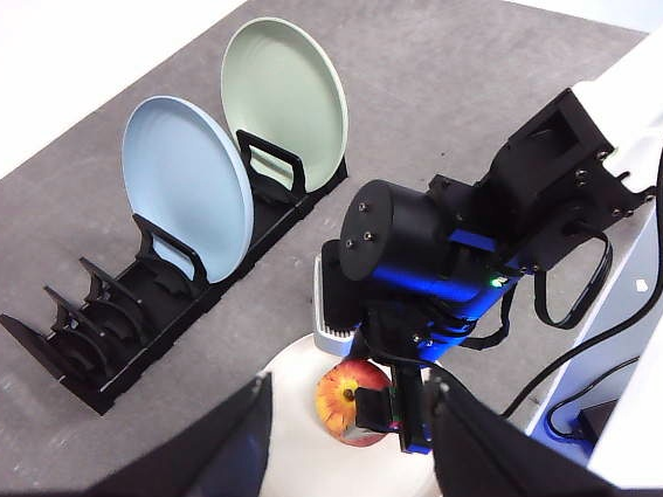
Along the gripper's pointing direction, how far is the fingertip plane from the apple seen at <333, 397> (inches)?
~10.8 in
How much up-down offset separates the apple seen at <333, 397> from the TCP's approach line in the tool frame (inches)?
Down 7.1 in
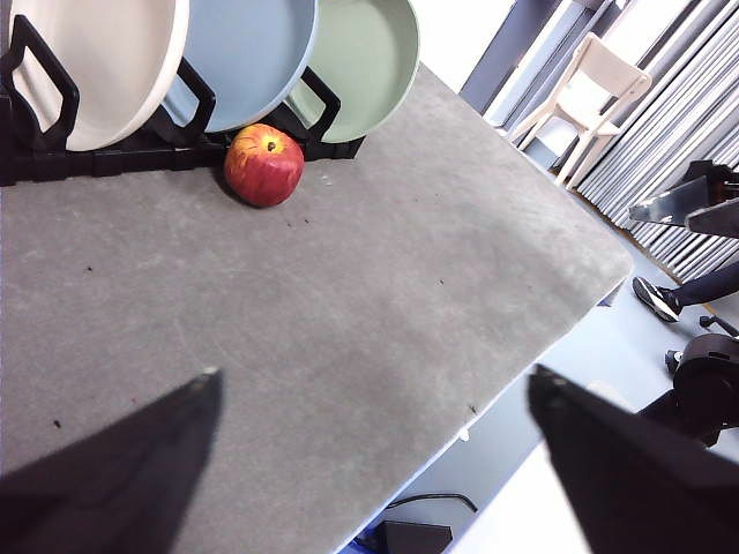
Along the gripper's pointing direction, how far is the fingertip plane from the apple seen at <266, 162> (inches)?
~14.4 in
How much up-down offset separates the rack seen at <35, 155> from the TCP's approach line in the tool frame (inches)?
Up 0.8 in
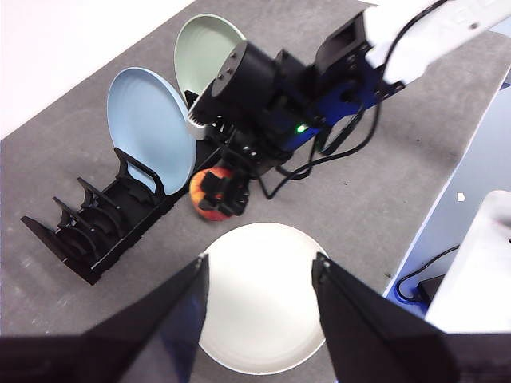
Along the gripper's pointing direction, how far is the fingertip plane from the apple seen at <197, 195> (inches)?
~14.9 in
